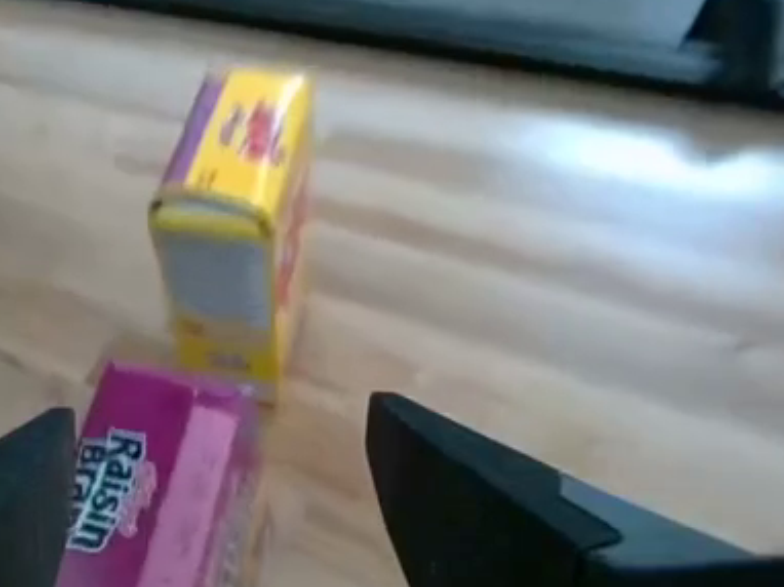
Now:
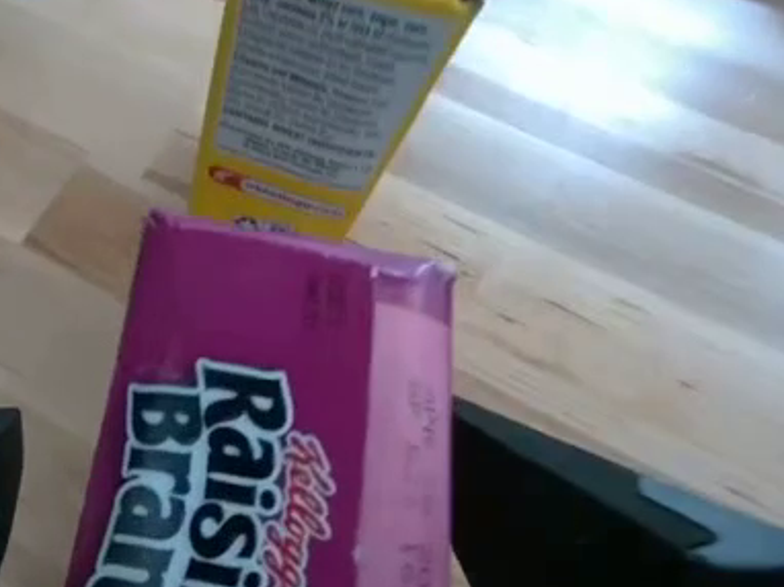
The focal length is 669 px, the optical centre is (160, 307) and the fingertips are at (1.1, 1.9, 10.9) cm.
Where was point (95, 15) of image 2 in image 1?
[129, 221]
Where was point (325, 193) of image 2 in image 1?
[251, 334]
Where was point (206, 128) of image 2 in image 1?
[171, 304]
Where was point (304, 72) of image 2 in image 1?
[205, 275]
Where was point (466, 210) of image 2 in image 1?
[406, 323]
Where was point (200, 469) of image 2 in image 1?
[101, 475]
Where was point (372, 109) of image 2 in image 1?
[248, 289]
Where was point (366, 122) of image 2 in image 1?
[249, 295]
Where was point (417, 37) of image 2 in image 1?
[252, 254]
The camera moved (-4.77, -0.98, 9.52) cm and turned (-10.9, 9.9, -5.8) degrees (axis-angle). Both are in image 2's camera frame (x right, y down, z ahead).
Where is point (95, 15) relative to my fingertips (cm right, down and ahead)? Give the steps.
In image 1: (129, 221)
Lens distortion: small
Corrected for the turn = (129, 221) rotated by (10.9, -9.9, 5.8) degrees = (23, 74)
Parallax in x = 23 - 95 = -72 px
Pixels from centre = 23 - 160 = -137 px
Depth = (focal length · move right - pixels from centre · move ahead) / parallax = (669 · (-4.77) - (-137) · 9.52) / (-72) = (-3191.13 - (-1304.24)) / (-72) = -1886.89 / (-72) = 26.2 cm
Right of the camera = (x - centre x) · depth / focal length = (95 - 160) · 26.2 / 669 = -2.5 cm
Down from the camera = (y - centre y) · depth / focal length = (15 - 307) · 26.2 / 669 = -11.4 cm
From the fingertips = (right, down, depth) - fingertips = (-2.5, -11.4, 26.2) - (1.1, 1.9, 10.9) = (-3.6, -13.3, 15.3) cm
Between the fingers? no
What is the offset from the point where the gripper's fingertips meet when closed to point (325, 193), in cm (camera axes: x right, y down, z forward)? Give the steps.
In image 1: (251, 334)
Lens distortion: small
Corrected for the turn = (251, 334) rotated by (10.9, -9.9, 5.8) degrees = (138, 209)
Parallax in x = 138 - 325 = -187 px
Pixels from centre = 138 - 160 = -22 px
Depth = (focal length · move right - pixels from centre · move ahead) / parallax = (669 · (-4.77) - (-22) · 9.52) / (-187) = (-3191.13 - (-209.44)) / (-187) = -2981.69 / (-187) = 15.9 cm
Right of the camera = (x - centre x) · depth / focal length = (325 - 160) · 15.9 / 669 = 3.9 cm
Down from the camera = (y - centre y) · depth / focal length = (193 - 307) · 15.9 / 669 = -2.7 cm
From the fingertips = (right, down, depth) - fingertips = (3.9, -2.7, 15.9) - (1.1, 1.9, 10.9) = (2.8, -4.6, 5.0) cm
Between the fingers? no
